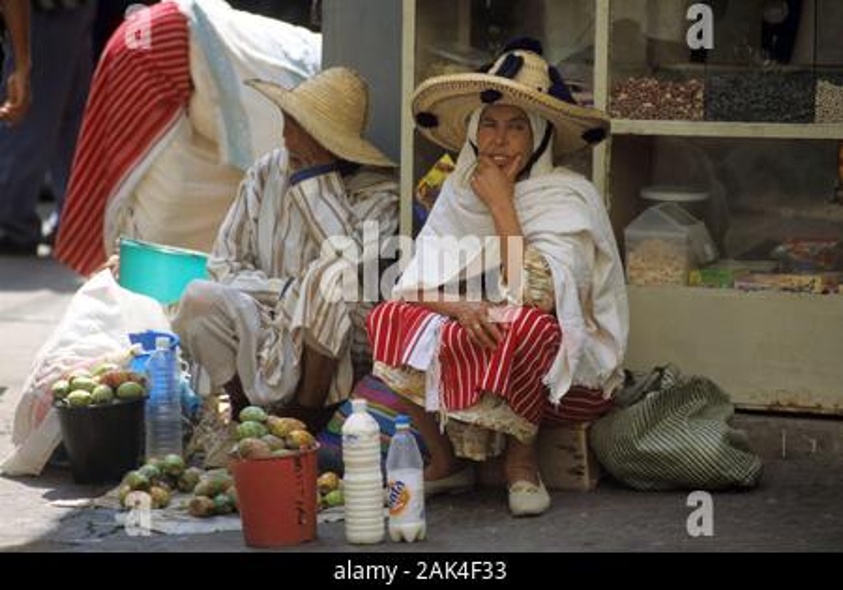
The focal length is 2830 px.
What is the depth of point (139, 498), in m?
7.864
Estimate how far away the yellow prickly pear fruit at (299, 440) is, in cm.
743.4
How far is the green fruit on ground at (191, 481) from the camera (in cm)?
815.8
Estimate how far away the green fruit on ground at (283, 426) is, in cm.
766.8
